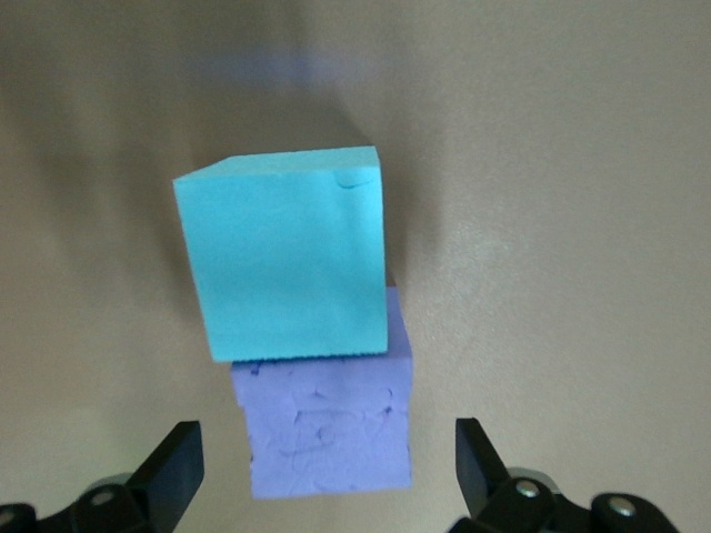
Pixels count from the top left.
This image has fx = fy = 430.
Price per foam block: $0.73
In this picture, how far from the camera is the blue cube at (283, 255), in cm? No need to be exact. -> 13 cm
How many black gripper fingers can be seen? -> There are two black gripper fingers.
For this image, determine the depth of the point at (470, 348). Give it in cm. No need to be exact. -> 21 cm
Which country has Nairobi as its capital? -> Kenya
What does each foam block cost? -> Each foam block costs $0.73.
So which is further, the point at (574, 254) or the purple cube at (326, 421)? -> The point at (574, 254)
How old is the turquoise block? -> Can't tell from the photo.
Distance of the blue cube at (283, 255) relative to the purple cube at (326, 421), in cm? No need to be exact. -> 6 cm
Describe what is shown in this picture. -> A bright turquoise block sits up against a lavender block with a creased, worn surface. They are on a plain beige surface with soft shadows on it. Black gripper parts come in from the bottom edge.
